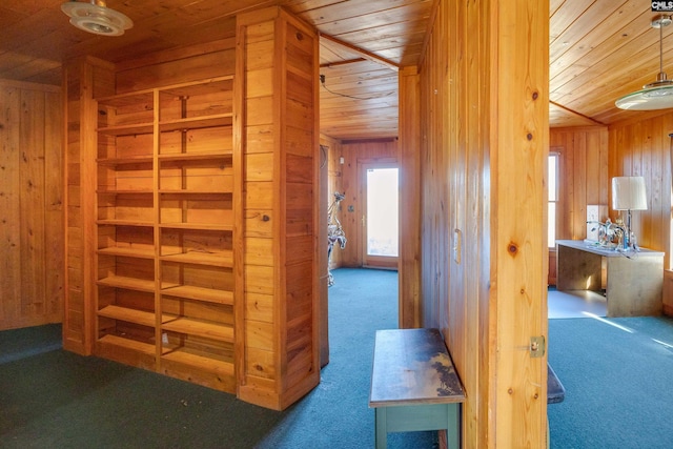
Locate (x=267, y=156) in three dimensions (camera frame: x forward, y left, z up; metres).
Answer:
(2.34, 0.43, 0.43)

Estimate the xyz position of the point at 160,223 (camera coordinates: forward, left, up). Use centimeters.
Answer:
(278, 132, 1)

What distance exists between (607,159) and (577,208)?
0.82 metres

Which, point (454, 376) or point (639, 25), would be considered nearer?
point (454, 376)

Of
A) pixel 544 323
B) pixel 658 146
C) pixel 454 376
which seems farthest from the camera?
pixel 658 146

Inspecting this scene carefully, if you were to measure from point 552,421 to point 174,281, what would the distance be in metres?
2.80

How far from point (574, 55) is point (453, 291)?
2494 millimetres

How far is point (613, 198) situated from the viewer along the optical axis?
14.4 feet

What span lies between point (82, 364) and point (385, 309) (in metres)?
3.09

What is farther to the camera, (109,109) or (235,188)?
(109,109)

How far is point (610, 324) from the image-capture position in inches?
157

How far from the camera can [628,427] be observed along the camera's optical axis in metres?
2.16

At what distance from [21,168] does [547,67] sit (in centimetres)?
477

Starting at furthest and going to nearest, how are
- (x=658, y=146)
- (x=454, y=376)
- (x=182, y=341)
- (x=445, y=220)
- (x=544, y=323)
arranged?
(x=658, y=146), (x=182, y=341), (x=445, y=220), (x=454, y=376), (x=544, y=323)

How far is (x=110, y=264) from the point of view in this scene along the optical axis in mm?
3242

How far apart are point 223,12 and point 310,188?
1.25m

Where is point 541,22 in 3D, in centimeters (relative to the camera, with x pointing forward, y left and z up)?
(112, -62, 61)

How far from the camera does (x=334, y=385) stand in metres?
2.69

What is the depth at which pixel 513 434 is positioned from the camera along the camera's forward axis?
3.83ft

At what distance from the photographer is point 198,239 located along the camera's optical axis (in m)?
2.89

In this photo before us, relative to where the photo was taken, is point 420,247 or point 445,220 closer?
point 445,220

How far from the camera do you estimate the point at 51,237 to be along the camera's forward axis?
4031mm

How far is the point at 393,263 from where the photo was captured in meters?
7.33
